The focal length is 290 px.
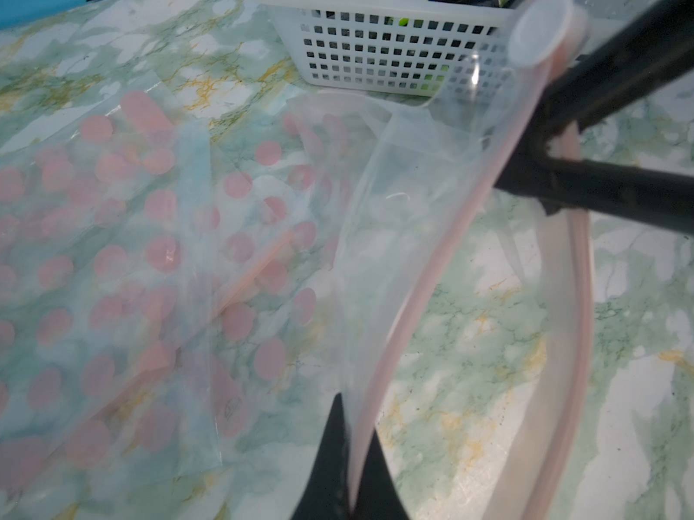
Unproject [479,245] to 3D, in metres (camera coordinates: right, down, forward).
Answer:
(0.114, -0.012, 0.251)

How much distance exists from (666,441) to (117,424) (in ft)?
1.270

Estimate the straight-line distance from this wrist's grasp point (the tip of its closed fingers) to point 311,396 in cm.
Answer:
13.2

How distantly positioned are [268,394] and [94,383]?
129 millimetres

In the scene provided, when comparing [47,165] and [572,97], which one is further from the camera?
[47,165]

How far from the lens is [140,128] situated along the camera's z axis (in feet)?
0.908

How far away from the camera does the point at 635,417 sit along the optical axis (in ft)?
0.712

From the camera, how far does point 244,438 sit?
21.0 centimetres

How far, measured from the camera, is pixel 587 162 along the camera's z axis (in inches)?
2.64

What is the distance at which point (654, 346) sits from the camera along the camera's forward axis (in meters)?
0.230

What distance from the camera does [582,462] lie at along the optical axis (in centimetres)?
20.9

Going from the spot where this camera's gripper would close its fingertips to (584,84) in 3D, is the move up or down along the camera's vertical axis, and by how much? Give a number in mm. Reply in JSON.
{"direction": "up", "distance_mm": 83}

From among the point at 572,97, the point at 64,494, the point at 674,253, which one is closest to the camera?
the point at 572,97

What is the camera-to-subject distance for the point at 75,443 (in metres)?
0.207

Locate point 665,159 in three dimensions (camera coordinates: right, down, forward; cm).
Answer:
(30.6, -9.0, 27.7)

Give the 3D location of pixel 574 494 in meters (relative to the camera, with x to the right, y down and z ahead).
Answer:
(0.153, 0.147, 0.204)

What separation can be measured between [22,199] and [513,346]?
1.427 ft

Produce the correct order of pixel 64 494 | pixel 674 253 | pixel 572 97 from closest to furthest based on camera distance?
pixel 572 97, pixel 64 494, pixel 674 253

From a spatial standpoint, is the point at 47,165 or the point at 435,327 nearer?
the point at 435,327

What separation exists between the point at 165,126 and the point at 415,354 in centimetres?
30.3

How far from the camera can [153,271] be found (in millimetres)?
240

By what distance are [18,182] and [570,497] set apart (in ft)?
1.647

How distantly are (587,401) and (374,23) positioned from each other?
30.6cm

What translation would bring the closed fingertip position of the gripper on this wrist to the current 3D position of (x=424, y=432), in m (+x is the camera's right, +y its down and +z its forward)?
(0.056, 0.068, 0.115)

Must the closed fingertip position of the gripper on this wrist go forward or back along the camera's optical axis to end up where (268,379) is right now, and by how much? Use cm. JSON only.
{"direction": "forward", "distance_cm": 12.3}

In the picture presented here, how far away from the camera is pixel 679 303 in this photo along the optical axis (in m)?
0.239

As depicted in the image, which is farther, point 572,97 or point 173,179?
point 173,179
